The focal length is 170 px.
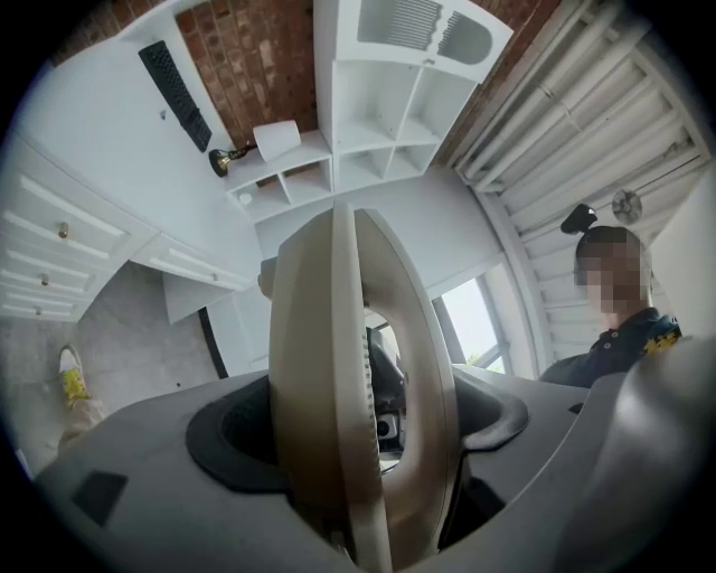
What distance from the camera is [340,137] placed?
65.9 centimetres

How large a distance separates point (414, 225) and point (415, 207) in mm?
182

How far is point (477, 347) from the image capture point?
1.64 metres

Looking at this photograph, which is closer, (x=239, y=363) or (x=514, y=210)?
(x=239, y=363)

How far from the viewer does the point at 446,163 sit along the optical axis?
1455 mm

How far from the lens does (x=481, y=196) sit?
4.617 feet

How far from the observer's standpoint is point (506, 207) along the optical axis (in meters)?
1.38

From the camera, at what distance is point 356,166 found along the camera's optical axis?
970mm

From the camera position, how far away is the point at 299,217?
4.006 ft

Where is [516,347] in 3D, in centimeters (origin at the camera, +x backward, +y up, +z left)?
(-152.6, -72.6, -181.6)

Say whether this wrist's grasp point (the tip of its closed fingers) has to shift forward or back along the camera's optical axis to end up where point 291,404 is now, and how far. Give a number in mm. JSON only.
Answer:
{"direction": "back", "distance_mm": 50}

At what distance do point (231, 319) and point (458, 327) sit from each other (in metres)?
2.08

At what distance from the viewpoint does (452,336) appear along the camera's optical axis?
62.80 inches

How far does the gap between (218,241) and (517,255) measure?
2205mm

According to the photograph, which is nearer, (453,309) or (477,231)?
(477,231)

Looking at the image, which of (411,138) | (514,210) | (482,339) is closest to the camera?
(411,138)

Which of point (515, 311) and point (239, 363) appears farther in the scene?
point (515, 311)

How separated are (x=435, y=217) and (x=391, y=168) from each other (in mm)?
623

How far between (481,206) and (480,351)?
161.1 centimetres

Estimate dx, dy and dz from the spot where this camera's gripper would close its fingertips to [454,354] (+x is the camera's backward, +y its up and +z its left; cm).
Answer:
(-147.4, -66.4, -96.3)

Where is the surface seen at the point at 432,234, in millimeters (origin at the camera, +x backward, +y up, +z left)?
(-1351, 441, -597)

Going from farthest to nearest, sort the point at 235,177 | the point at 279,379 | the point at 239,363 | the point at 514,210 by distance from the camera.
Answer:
the point at 514,210 → the point at 239,363 → the point at 235,177 → the point at 279,379

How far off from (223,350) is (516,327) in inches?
110.23

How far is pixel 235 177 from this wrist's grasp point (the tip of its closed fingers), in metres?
0.94

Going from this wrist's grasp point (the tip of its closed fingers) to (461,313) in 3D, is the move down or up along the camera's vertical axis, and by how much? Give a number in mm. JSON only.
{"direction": "down", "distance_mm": 246}

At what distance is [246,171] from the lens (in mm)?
598

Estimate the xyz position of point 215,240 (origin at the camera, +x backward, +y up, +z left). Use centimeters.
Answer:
(-44.8, 15.3, 48.7)
